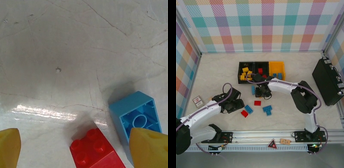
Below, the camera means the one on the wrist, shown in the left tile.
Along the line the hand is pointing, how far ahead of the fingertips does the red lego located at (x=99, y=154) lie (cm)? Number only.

1.7

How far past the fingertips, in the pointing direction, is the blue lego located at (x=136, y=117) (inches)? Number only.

1.4

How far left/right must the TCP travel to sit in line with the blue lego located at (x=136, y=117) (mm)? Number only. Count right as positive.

50

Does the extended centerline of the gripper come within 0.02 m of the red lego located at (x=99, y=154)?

no

